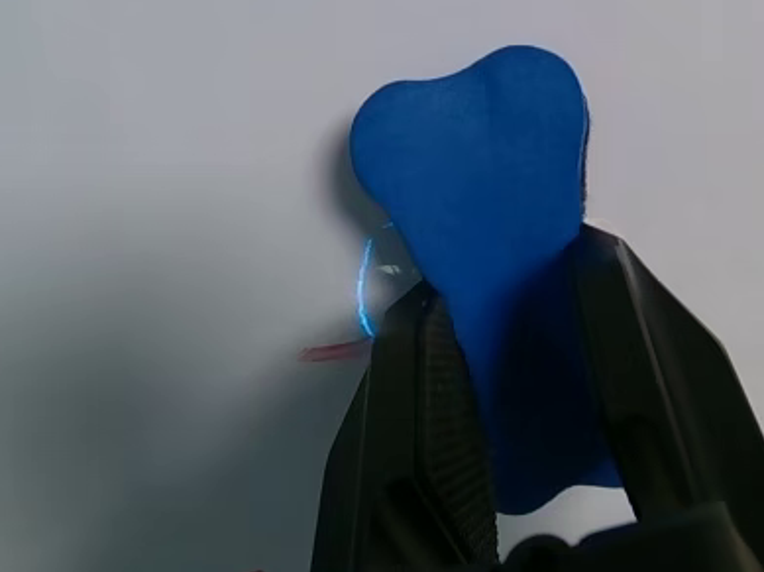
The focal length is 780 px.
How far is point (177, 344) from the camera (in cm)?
16.4
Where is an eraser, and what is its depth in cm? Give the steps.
Pixel: (484, 191)
Edges: (450, 74), (581, 482)
Apparent size = √((581 - 450)² + (482 - 74)²) = 429 px
Real size ≈ 7.3 cm
Depth = focal length · real size / apparent size = 780 · 7.3 / 429 = 13.3 cm
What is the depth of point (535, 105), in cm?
12.6
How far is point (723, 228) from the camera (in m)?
0.175
